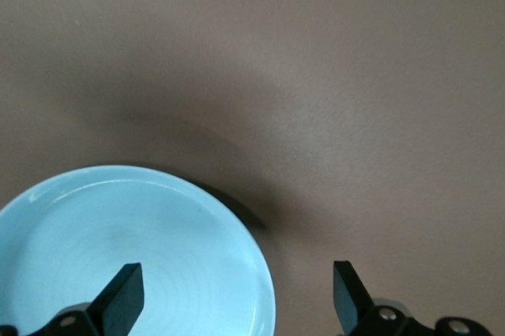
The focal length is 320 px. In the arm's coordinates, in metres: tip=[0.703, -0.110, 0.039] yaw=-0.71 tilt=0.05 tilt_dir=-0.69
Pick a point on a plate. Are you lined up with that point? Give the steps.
Plate: pixel (63, 238)
Spot straight below the gripper: (238, 239)
Offset right in the picture ≈ -0.111 m
Offset up in the picture ≈ 0.001 m
Picture right, in the arm's axes = (cos(yaw), sin(yaw)) = (cos(-0.71), sin(-0.71)) = (0.758, -0.652)
Picture up, in the arm's axes = (-sin(yaw), cos(yaw)) = (0.652, 0.758)
Move = offset right * picture right + offset up * picture up = -0.111 * (0.758, -0.652) + 0.001 * (0.652, 0.758) = (-0.083, 0.073) m
Goal = tip + move = (0.703, -0.110) + (-0.083, 0.073) = (0.620, -0.037) m
Distance to move = sqrt((-0.083)^2 + 0.073^2) = 0.111 m
Lined up (within 0.02 m)? 0.111 >= 0.02, so no
